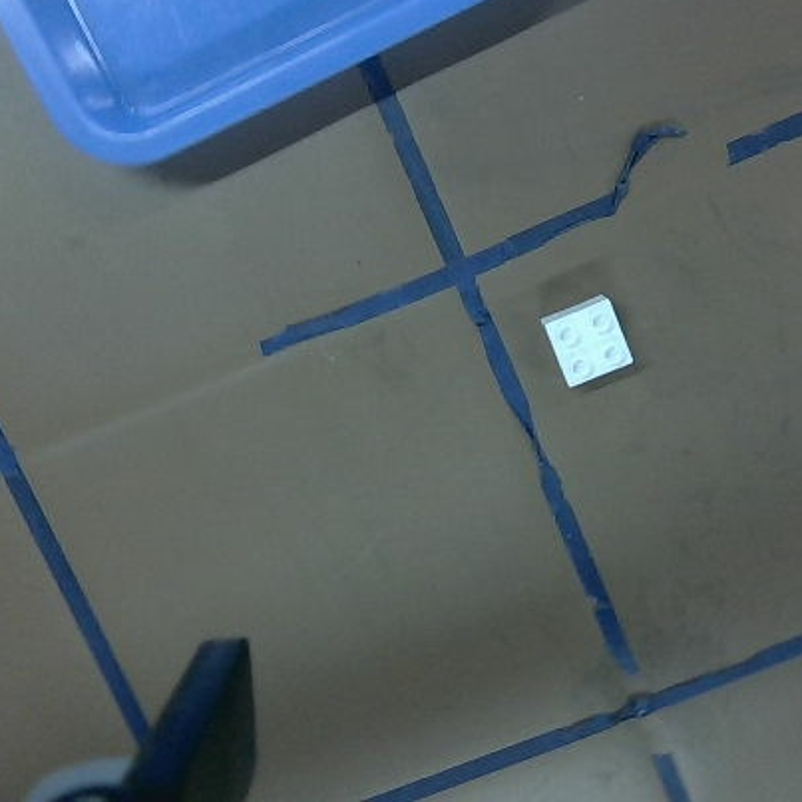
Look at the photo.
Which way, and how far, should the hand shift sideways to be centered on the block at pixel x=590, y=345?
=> right by 4.7cm
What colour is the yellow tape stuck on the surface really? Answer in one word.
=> Blue
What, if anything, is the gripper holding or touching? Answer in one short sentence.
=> The gripper doesn't appear to be holding or touching any object.
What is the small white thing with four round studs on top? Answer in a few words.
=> A toy building brick
